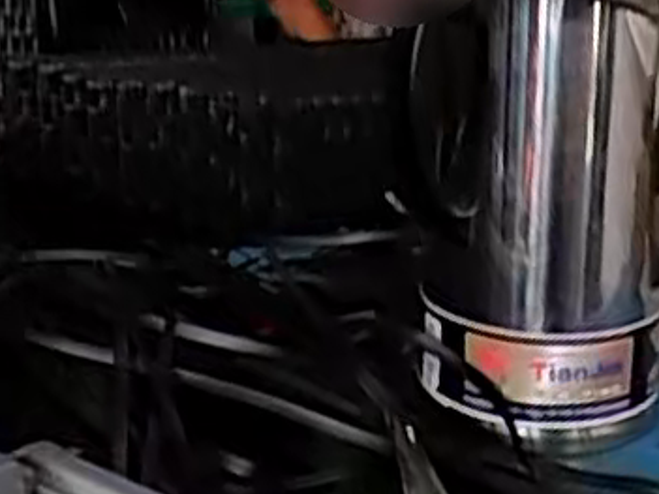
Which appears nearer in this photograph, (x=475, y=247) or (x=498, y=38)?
(x=498, y=38)

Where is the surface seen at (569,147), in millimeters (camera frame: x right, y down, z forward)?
(134, -56, 675)

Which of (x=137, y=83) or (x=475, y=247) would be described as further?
(x=137, y=83)

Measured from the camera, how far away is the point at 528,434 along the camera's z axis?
0.726m

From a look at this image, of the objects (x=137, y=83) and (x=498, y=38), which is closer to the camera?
(x=498, y=38)

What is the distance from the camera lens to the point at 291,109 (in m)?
1.034

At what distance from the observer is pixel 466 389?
0.731 meters

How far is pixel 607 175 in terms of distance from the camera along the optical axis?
685 mm

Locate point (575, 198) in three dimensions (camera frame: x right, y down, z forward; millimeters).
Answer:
(139, -28, 687)

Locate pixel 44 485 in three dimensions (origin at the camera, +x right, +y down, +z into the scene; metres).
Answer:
(-0.142, 0.118, 0.607)

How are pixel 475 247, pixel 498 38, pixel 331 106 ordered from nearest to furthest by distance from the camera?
1. pixel 498 38
2. pixel 475 247
3. pixel 331 106

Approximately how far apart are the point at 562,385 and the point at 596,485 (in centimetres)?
5.8

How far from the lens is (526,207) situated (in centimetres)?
69.5

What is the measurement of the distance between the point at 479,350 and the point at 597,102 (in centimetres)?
16.1

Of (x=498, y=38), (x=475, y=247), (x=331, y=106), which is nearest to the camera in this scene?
(x=498, y=38)

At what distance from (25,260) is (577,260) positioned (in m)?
0.372

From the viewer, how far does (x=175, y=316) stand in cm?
81.1

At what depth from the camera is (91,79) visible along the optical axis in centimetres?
114.0

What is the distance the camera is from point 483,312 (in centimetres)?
73.2

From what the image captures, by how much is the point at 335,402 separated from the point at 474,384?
85 millimetres

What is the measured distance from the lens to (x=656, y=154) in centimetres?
70.5

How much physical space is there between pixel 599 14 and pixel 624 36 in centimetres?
2.0
